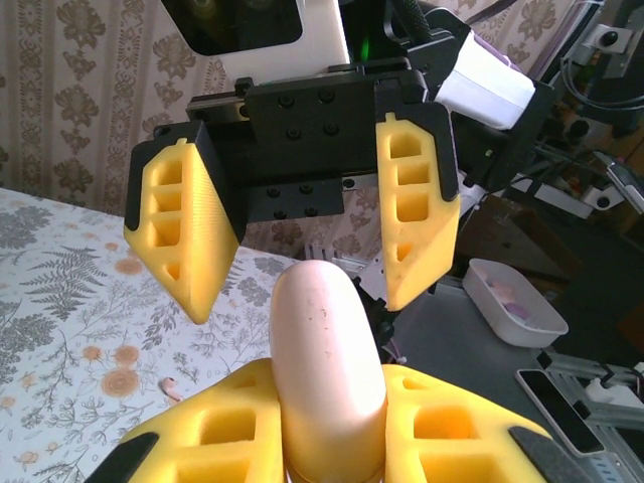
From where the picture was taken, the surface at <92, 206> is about 769 mm away.
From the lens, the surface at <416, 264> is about 119 mm away.
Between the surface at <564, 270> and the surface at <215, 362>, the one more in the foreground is the surface at <215, 362>.
